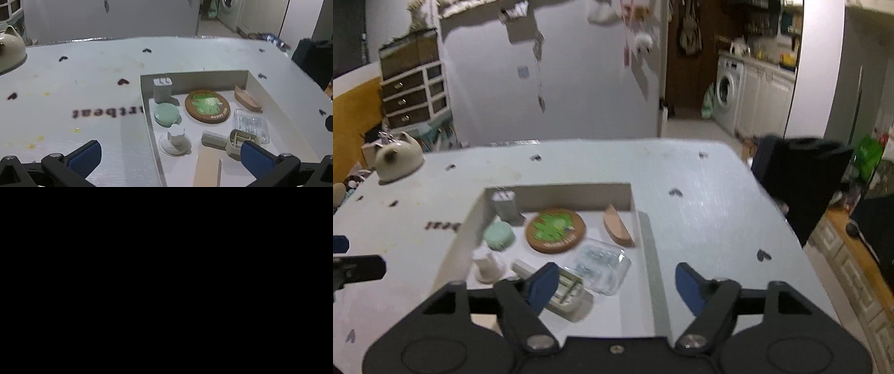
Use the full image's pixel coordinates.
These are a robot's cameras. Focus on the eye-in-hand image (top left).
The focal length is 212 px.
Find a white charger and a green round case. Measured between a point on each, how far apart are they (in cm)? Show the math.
White charger: at (162, 89), depth ≈ 42.9 cm
Green round case: at (166, 114), depth ≈ 40.1 cm
Difference in the image plane ≈ 5.0 cm
Depth difference = 42.9 - 40.1 = 2.8 cm
Distance = √(difference in the image plane² + depth difference²) = √(5.0² + 2.8²) = 5.7 cm
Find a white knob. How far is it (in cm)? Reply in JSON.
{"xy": [176, 138], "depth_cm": 33.8}
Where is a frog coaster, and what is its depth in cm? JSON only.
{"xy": [207, 105], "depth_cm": 43.9}
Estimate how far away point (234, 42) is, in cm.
74.4
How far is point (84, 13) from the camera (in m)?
1.13
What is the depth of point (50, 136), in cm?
34.6
